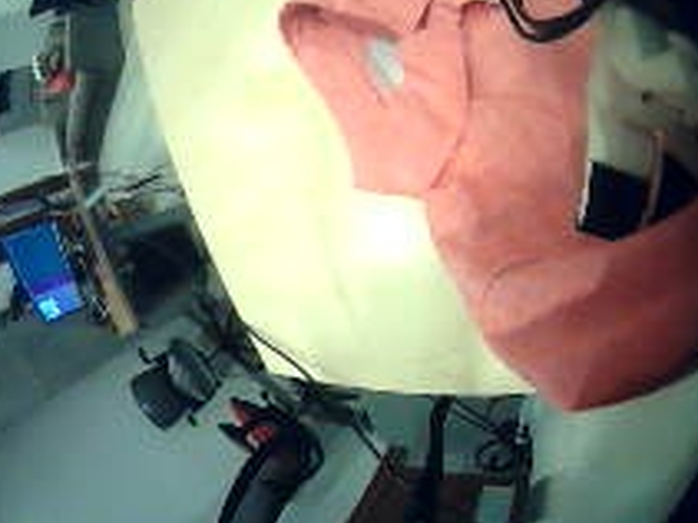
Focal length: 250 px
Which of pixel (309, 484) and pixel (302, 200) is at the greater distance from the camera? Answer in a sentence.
Pixel (309, 484) is more distant.

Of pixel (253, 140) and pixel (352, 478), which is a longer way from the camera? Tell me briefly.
Farther: pixel (352, 478)

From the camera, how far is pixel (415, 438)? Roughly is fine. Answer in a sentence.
That's 54 cm.

